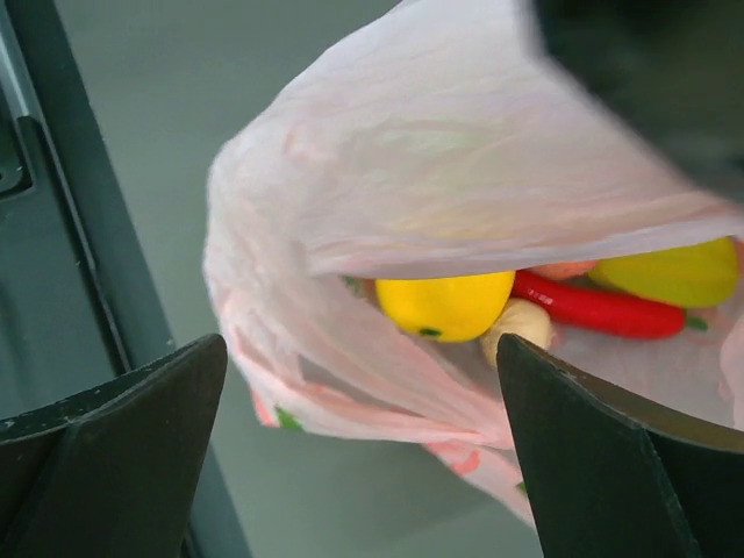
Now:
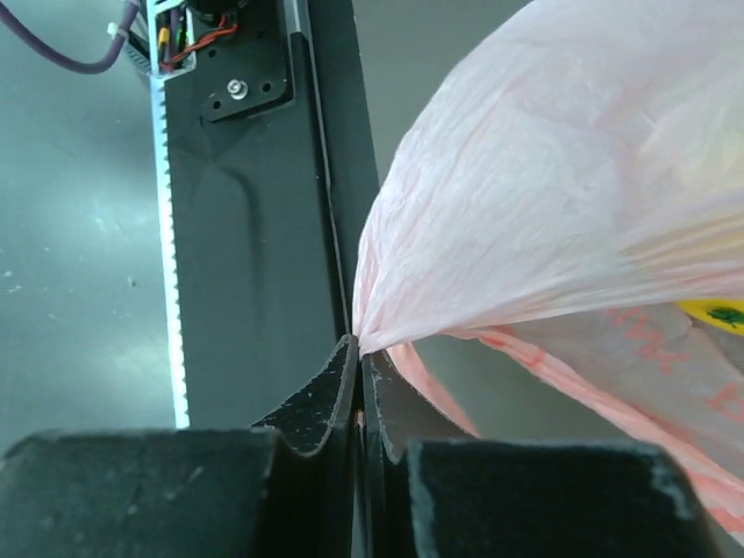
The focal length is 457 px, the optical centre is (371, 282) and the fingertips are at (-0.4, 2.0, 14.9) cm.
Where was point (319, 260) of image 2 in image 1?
[95, 346]
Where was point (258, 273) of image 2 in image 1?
[23, 371]
